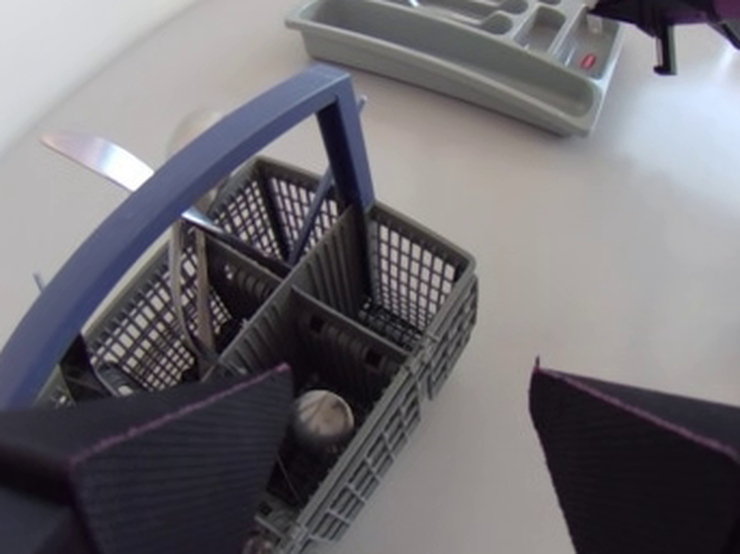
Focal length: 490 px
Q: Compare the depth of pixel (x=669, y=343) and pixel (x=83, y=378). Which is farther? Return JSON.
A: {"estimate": "pixel (x=669, y=343)"}
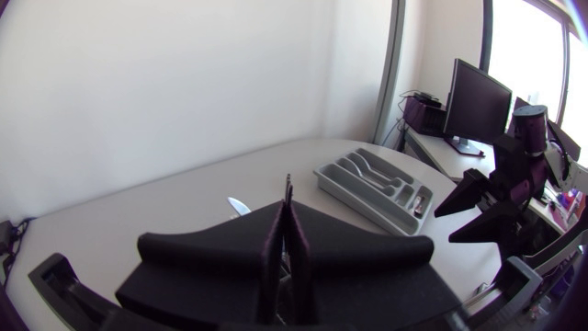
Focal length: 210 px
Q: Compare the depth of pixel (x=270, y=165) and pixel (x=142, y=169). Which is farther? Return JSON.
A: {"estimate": "pixel (x=270, y=165)"}
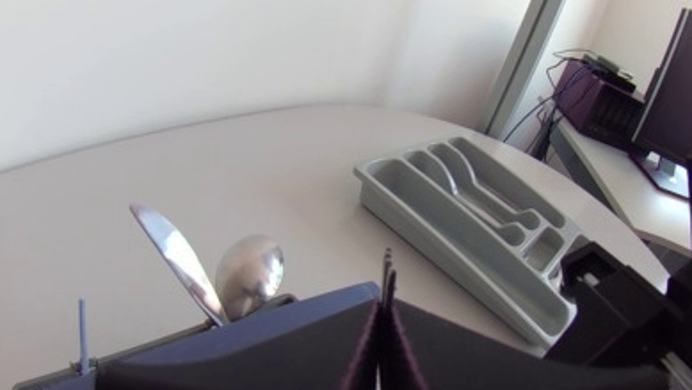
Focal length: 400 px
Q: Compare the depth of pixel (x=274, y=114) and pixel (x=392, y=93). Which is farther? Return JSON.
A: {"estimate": "pixel (x=392, y=93)"}
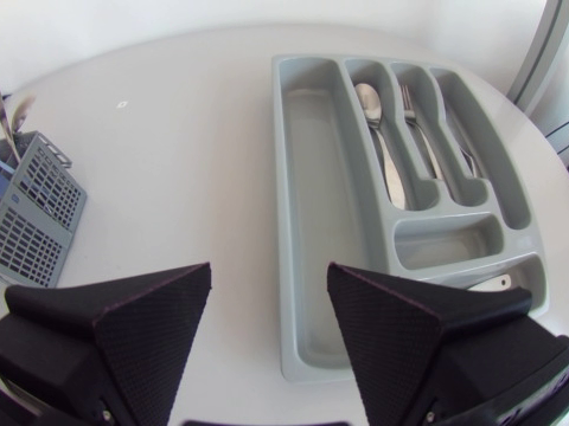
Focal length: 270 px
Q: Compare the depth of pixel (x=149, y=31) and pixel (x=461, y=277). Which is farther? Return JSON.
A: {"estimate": "pixel (x=149, y=31)"}
